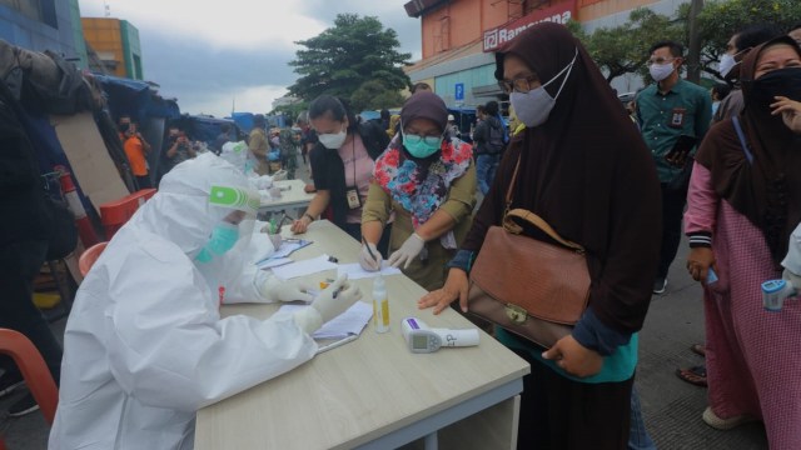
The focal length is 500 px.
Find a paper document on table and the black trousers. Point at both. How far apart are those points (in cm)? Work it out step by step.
Paper document on table: pixel (341, 321), depth ≈ 136.0 cm
Black trousers: pixel (671, 226), depth ≈ 267.0 cm
Gap in the image plane ≈ 163.5 cm
Depth gap = 267.0 - 136.0 = 131.0 cm
Total distance = √(gap in the image plane² + depth gap²) = √(163.5² + 131.0²) = 209.5 cm
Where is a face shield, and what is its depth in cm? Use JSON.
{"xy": [227, 234], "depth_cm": 131.7}
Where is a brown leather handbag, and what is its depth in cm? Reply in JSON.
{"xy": [528, 279], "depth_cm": 111.0}
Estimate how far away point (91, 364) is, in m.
1.145
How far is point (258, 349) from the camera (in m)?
1.085
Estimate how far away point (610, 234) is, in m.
1.048
